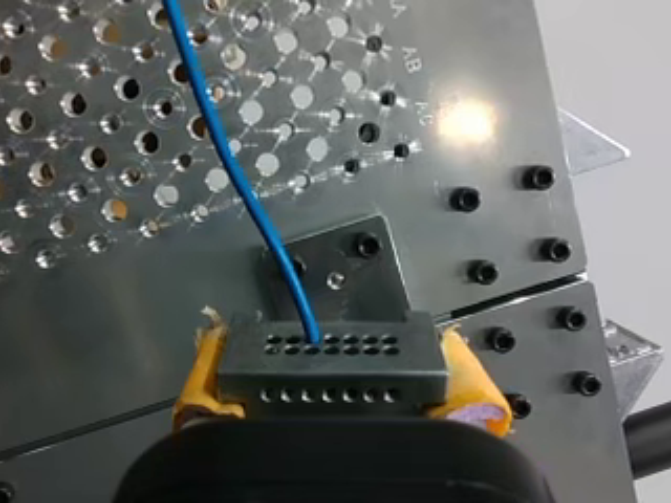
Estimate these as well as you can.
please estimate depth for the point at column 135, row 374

around 247mm

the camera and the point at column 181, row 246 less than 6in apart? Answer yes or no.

no

